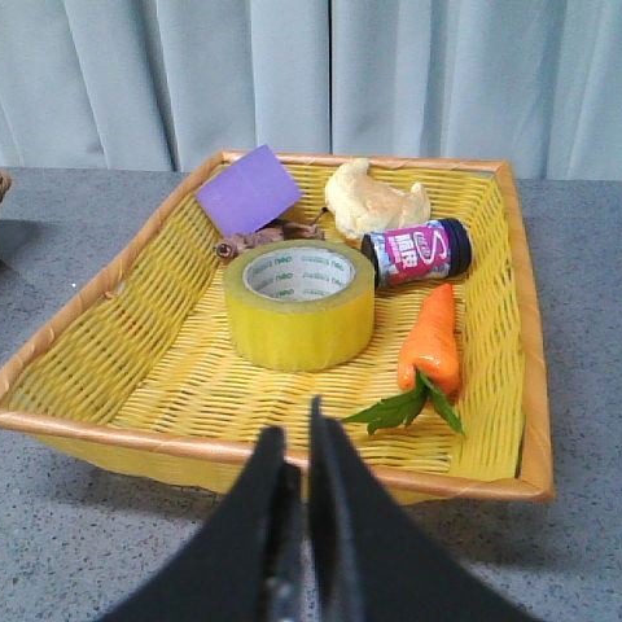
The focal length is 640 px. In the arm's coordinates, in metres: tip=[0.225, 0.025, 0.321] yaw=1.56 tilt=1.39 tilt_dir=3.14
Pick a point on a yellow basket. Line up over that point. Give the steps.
Yellow basket: pixel (140, 337)
Going straight down, the gripper lands at: (306, 471)
Error right in the picture ≈ -0.124 m
Error up in the picture ≈ 0.296 m
Picture right, in the arm's axes = (cos(yaw), sin(yaw)) = (cos(1.56), sin(1.56)) = (0.011, 1.000)
Picture up, in the arm's axes = (-sin(yaw), cos(yaw)) = (-1.000, 0.011)
Move = error right × picture right + error up × picture up = -0.124 × (0.011, 1.000) + 0.296 × (-1.000, 0.011) = (-0.297, -0.121) m
New position = tip + move = (0.225, 0.025) + (-0.297, -0.121) = (-0.072, -0.096) m
Length of the move = √((-0.297)² + (-0.121)²) = 0.321 m
Lined up before moving (within 0.02 m)? 0.321 ≥ 0.02, so no
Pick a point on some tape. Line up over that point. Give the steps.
Tape: pixel (297, 305)
Going straight down, the gripper lands at: (306, 471)
Error right in the picture ≈ -0.009 m
Error up in the picture ≈ 0.280 m
Picture right, in the arm's axes = (cos(yaw), sin(yaw)) = (cos(1.56), sin(1.56)) = (0.011, 1.000)
Picture up, in the arm's axes = (-sin(yaw), cos(yaw)) = (-1.000, 0.011)
Move = error right × picture right + error up × picture up = -0.009 × (0.011, 1.000) + 0.280 × (-1.000, 0.011) = (-0.280, -0.006) m
New position = tip + move = (0.225, 0.025) + (-0.280, -0.006) = (-0.055, 0.019) m
Length of the move = √((-0.280)² + (-0.006)²) = 0.280 m
Lined up before moving (within 0.02 m)? 0.280 ≥ 0.02, so no
